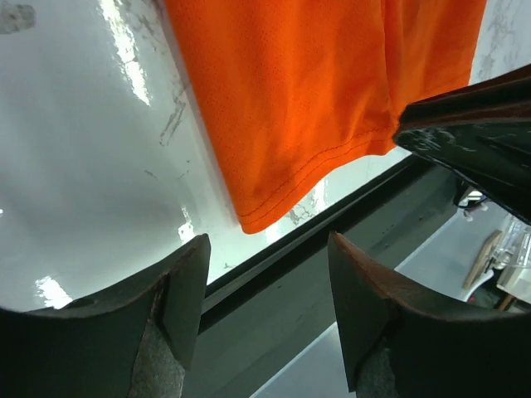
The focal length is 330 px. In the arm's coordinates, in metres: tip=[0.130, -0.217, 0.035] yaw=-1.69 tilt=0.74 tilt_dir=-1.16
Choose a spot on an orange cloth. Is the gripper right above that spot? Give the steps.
Orange cloth: pixel (304, 83)
Going straight down, the gripper lands at: (239, 219)
Offset right in the image ≈ 0.040 m
Offset up in the image ≈ 0.061 m
Image right, in the arm's axes = (cos(yaw), sin(yaw)) = (cos(-1.69), sin(-1.69)) = (-0.119, -0.993)
Image up, in the arm's axes = (-sin(yaw), cos(yaw)) = (0.993, -0.119)
Move = offset right × image right + offset up × image up = 0.040 × (-0.119, -0.993) + 0.061 × (0.993, -0.119) = (0.056, -0.047) m
Target = tip + move = (0.130, -0.217) + (0.056, -0.047) = (0.186, -0.264) m
Distance to move = √(0.056² + (-0.047)²) = 0.073 m
Lined up (within 0.02 m)? 0.073 ≥ 0.02, so no
